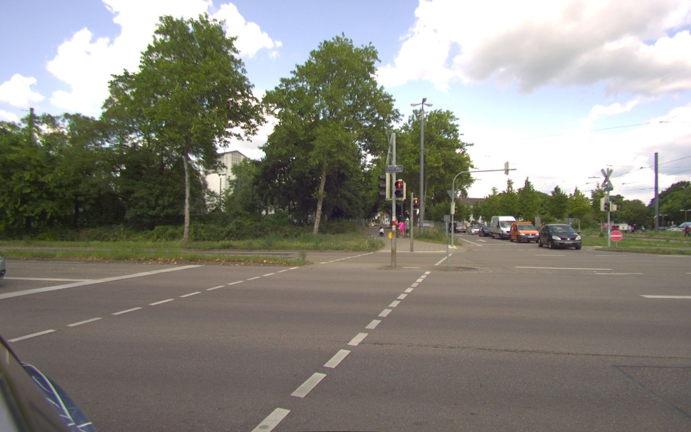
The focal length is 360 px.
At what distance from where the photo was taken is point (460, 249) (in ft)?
76.6

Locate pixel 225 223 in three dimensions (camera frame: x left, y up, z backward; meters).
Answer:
(9.67, -0.66, -30.22)

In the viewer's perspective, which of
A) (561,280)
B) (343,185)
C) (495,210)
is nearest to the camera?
(561,280)

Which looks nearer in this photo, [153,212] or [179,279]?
[179,279]

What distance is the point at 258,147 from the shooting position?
35054mm

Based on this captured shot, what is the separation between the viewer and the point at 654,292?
7.51 meters

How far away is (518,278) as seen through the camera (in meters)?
9.43

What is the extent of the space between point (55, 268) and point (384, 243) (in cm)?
1896

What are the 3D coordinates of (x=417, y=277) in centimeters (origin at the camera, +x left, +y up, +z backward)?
(-209, -164, -970)

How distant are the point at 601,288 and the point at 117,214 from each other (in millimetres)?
32873

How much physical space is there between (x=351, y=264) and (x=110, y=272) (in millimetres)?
7622

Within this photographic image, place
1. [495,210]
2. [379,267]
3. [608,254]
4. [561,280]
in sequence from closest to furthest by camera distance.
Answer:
1. [561,280]
2. [379,267]
3. [608,254]
4. [495,210]

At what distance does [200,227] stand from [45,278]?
1785 centimetres

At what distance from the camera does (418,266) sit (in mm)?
12057

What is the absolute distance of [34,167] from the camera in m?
25.9

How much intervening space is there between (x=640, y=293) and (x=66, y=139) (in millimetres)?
36161

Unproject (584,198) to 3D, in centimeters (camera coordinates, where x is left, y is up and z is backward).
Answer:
(-3259, 205, -4794)

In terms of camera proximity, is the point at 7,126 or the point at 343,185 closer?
the point at 7,126

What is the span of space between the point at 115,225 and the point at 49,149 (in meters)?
6.95

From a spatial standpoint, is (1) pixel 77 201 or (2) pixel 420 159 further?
(2) pixel 420 159

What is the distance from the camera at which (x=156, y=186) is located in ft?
87.4

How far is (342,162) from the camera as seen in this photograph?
2429 cm

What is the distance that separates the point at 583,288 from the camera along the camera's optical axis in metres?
7.89
